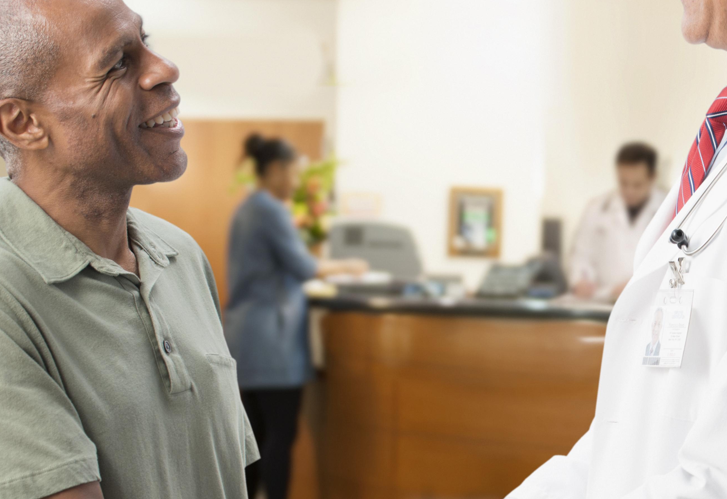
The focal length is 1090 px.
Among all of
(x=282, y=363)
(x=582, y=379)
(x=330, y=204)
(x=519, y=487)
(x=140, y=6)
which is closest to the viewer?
(x=519, y=487)

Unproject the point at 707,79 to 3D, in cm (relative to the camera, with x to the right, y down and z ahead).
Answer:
(247, -122, 780)

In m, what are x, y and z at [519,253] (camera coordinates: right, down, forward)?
(1.12, 0.03, 7.83)

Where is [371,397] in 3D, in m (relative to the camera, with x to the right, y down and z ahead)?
(0.04, 0.66, 4.92)

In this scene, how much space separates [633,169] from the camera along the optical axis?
230 inches

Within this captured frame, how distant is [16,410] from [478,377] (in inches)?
140

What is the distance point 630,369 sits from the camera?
1.24 metres

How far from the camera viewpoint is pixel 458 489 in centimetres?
464

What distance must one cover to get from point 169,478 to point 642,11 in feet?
23.9

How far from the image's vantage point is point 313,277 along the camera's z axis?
17.2 feet

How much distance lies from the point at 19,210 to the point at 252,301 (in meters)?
3.95

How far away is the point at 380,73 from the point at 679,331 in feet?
22.3

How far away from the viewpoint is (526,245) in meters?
7.84

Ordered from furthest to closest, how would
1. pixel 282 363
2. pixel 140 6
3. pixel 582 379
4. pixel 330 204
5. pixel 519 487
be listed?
pixel 140 6 > pixel 330 204 > pixel 282 363 > pixel 582 379 > pixel 519 487

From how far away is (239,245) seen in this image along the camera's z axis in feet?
17.3

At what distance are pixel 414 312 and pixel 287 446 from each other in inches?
38.7

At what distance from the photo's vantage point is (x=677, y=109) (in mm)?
7833

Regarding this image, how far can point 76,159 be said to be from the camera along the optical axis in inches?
51.9

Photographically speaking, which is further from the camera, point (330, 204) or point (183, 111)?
point (183, 111)

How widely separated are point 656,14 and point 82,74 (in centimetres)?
720

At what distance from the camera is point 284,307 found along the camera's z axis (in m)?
5.18

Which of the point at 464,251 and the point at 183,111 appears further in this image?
the point at 183,111
